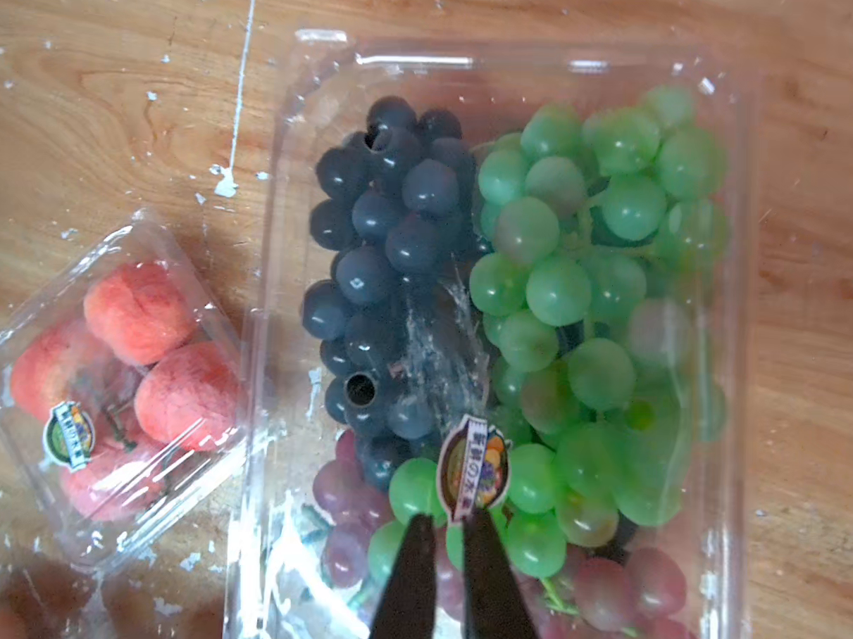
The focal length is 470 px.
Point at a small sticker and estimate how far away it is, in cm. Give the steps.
Position in the image: (68, 434)
Opposite edges: (46, 427), (94, 443)
Size in the image = √((94 − 46)² + (443 − 427)²) = 51 px
Real size ≈ 2.0 cm
Depth = focal length × real size ÷ size in the image = 470 × 2.0 ÷ 51 = 18.4 cm
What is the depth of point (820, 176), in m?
0.203
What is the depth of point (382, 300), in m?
0.152
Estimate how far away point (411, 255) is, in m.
0.148
